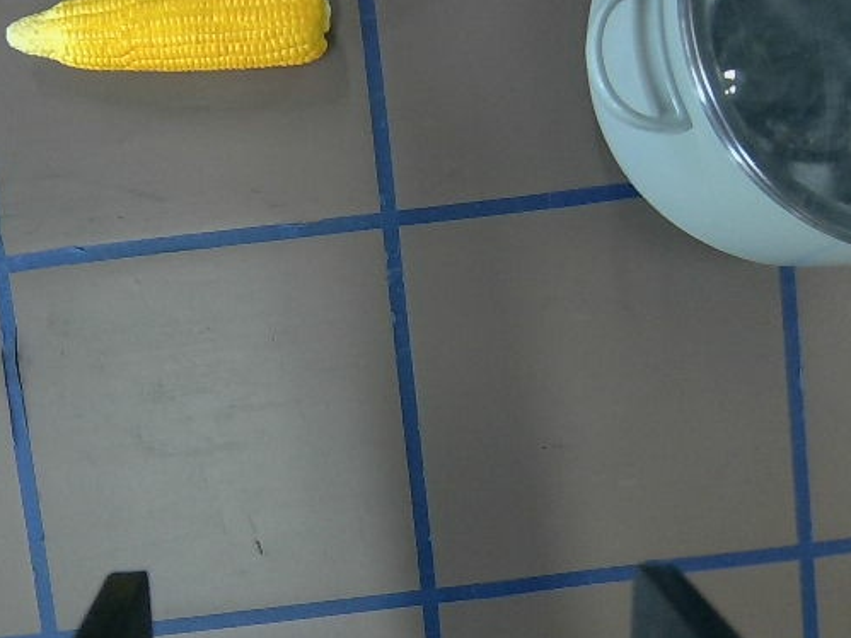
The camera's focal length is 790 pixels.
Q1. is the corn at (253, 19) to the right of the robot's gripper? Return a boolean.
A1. False

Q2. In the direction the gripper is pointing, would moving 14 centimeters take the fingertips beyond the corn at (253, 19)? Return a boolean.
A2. False

